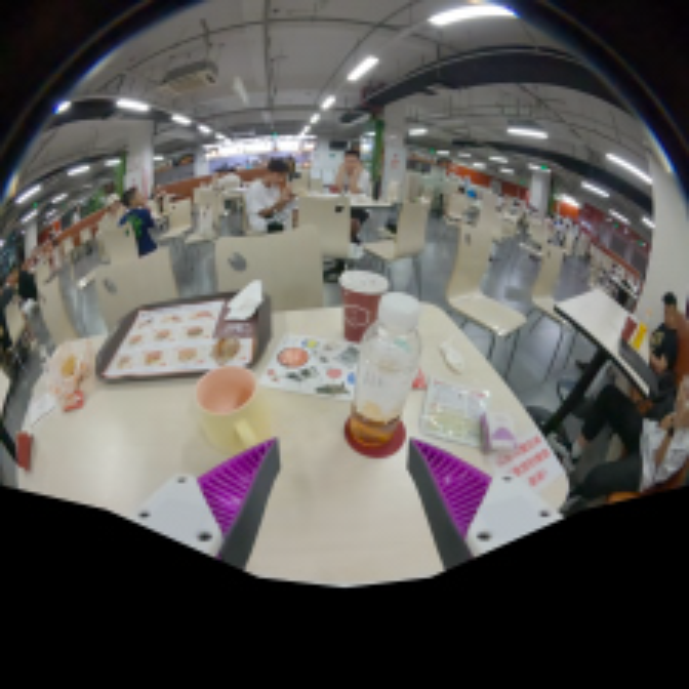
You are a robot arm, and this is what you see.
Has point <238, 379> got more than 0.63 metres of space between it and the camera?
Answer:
No.
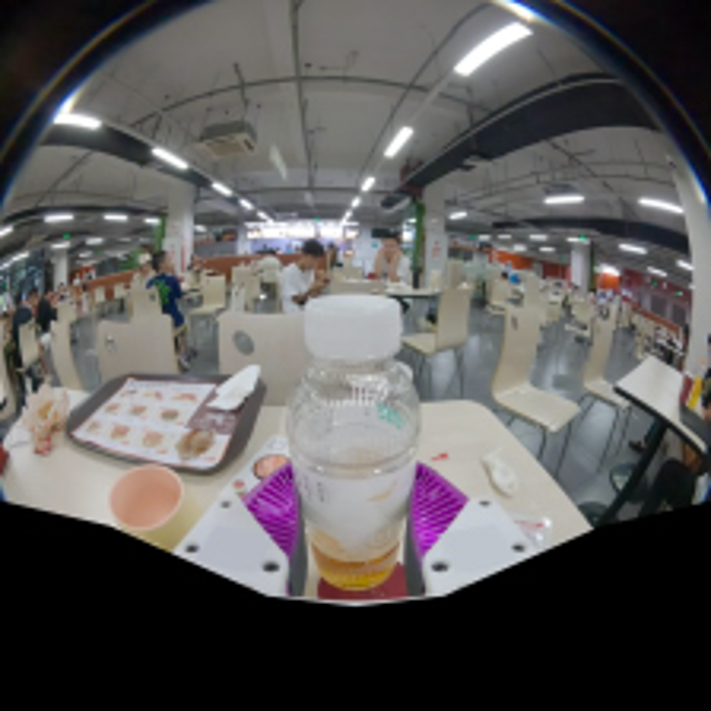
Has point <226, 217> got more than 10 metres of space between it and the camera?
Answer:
No.
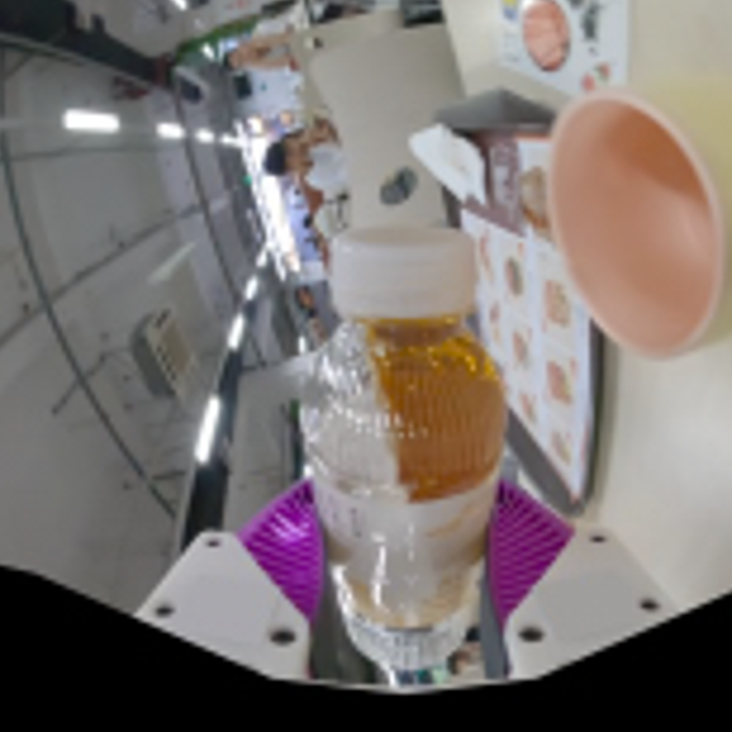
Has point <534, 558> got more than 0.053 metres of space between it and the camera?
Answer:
Yes.
